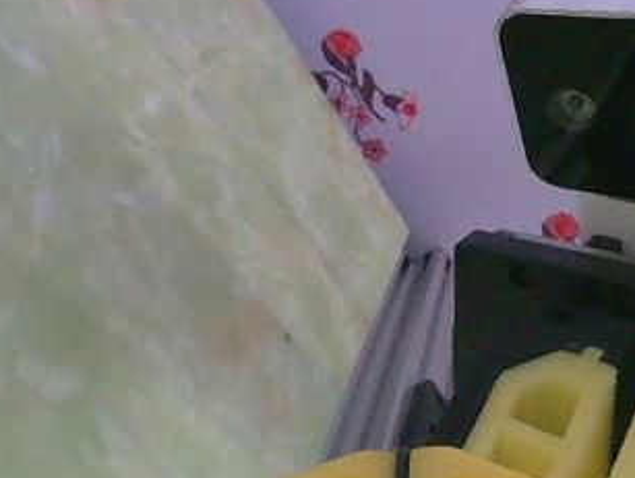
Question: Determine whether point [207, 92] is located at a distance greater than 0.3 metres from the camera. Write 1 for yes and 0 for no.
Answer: 1

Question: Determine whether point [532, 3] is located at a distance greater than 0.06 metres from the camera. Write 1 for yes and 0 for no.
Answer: 1

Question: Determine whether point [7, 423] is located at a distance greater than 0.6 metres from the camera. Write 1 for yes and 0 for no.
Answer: 0

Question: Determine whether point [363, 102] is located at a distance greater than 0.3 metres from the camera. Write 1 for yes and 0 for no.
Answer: 1

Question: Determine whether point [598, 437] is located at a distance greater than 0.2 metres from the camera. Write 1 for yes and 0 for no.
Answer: 0

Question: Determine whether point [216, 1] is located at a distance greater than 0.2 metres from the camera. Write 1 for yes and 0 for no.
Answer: 1

